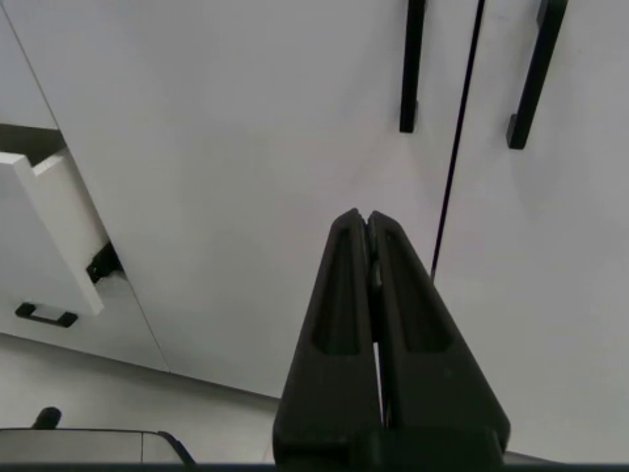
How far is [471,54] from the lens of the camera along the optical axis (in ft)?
0.901

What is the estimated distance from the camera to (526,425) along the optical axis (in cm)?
50.4

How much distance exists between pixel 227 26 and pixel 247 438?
24.59 inches

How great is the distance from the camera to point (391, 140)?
32.9 centimetres

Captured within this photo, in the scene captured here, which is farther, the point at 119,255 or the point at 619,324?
the point at 119,255

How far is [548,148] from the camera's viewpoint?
0.968 ft

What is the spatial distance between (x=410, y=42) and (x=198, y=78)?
17.9 cm

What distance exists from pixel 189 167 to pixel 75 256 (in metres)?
0.211

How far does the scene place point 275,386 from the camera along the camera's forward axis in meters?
0.622

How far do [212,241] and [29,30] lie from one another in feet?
0.793

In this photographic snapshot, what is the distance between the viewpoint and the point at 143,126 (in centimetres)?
39.6

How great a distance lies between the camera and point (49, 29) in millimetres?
364

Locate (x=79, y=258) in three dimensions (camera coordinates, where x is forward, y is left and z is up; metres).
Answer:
(0.519, 0.277, -0.028)

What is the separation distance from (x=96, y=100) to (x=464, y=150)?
1.064ft

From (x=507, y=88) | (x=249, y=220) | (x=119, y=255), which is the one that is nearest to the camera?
(x=507, y=88)

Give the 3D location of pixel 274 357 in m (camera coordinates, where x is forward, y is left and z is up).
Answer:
(0.573, 0.052, -0.162)

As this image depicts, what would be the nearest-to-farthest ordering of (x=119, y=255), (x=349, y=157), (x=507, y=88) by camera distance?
(x=507, y=88), (x=349, y=157), (x=119, y=255)

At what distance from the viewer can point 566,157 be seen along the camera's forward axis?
0.295m

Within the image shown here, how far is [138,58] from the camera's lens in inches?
13.94

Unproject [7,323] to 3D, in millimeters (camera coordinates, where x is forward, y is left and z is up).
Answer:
(756, 525, -150)

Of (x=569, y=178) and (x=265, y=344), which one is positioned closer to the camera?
(x=569, y=178)

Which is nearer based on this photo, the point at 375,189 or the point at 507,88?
the point at 507,88

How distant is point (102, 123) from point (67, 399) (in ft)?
1.969
